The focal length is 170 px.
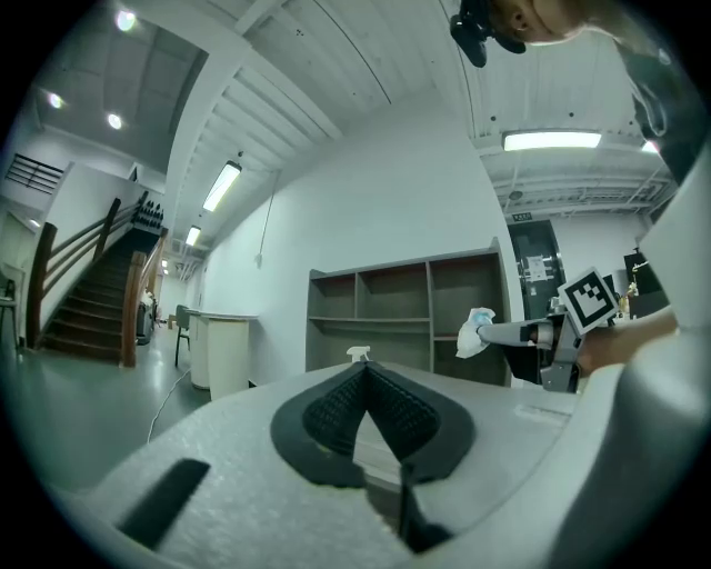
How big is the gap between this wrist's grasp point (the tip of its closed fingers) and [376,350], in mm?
690

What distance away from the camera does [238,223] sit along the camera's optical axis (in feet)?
7.140

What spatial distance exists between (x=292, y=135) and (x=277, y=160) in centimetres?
41.7

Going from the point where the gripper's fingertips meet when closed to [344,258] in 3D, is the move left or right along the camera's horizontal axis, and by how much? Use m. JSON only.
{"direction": "left", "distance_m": 0.090}

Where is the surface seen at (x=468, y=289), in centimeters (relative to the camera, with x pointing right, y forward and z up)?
(43.4, 59.8, -2.5)

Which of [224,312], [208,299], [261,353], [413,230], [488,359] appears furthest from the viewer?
[208,299]

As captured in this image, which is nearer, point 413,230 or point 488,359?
point 488,359

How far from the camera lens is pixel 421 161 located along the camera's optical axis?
2.618 ft

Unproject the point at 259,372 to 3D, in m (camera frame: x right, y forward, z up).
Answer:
(-0.877, 1.245, -0.790)

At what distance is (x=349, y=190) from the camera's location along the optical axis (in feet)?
3.420

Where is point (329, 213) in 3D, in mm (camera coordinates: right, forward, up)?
(-205, 1099, 480)

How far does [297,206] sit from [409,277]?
1.175 m

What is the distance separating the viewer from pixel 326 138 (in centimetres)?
137.8

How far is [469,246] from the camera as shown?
0.620m

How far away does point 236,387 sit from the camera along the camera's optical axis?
82.6 centimetres

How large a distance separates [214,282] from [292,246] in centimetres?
230.4

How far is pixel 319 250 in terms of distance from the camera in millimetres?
1084

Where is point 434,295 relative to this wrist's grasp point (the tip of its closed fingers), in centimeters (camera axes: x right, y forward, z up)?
(30.6, 54.8, 0.4)

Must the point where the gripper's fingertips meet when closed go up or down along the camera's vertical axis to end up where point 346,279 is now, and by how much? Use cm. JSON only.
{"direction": "up", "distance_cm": 7.3}

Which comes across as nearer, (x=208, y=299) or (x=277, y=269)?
(x=277, y=269)

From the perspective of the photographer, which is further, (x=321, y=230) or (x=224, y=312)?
(x=224, y=312)

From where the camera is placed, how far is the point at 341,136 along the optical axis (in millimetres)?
1233

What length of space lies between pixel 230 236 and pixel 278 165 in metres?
1.440

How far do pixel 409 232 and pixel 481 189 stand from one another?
0.408m

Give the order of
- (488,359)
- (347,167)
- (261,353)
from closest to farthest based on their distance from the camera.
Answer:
1. (488,359)
2. (347,167)
3. (261,353)

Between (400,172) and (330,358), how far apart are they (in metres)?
1.129

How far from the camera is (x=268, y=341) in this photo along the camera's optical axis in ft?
4.020
